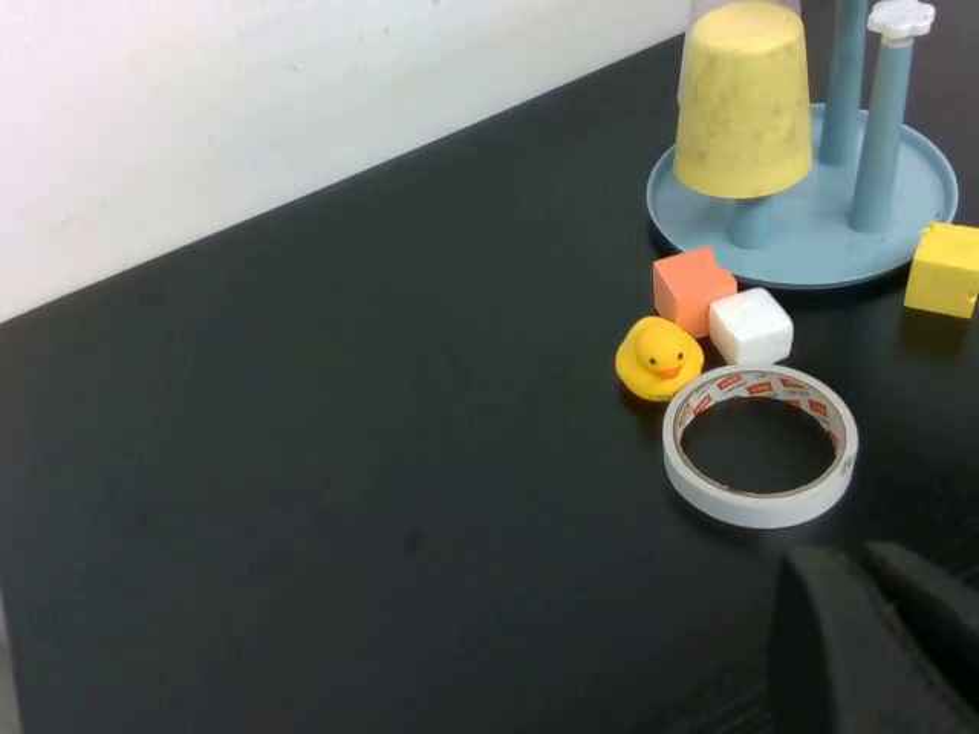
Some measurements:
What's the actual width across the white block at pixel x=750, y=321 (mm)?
43 mm

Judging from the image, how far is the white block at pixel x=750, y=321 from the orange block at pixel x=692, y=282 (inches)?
1.6 in

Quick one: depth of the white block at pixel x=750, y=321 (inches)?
19.9 in

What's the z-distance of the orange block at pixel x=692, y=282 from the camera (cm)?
52.3 cm

